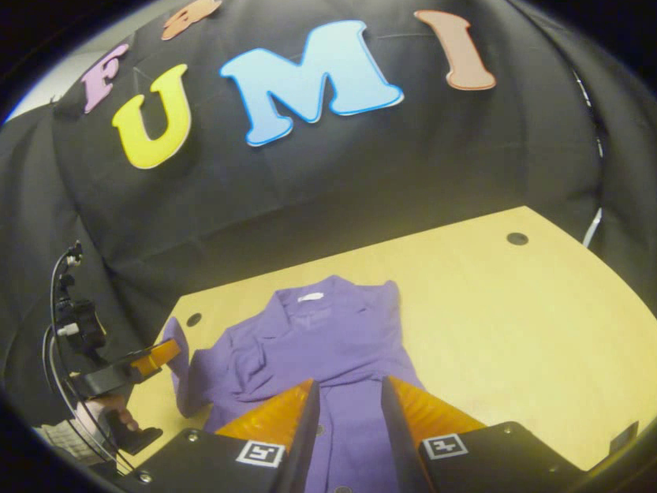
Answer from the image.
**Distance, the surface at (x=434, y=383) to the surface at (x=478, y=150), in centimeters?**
59.0 cm.

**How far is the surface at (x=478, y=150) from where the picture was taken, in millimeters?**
510 mm.

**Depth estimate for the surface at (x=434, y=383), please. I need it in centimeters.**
27.4 cm.

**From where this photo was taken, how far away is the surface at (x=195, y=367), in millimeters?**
427 mm.

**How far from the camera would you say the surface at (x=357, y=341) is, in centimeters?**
38.0 cm.

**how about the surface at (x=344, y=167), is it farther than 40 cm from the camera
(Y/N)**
Y.

